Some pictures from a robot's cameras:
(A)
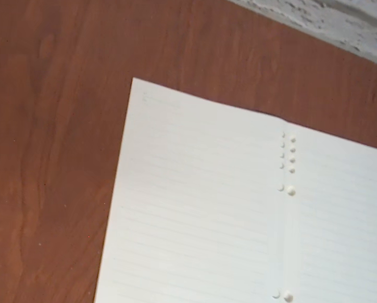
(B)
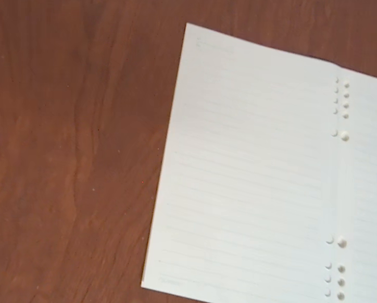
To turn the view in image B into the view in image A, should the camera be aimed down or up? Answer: up
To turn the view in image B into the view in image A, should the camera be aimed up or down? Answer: up
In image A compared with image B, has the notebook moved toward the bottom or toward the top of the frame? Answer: toward the bottom
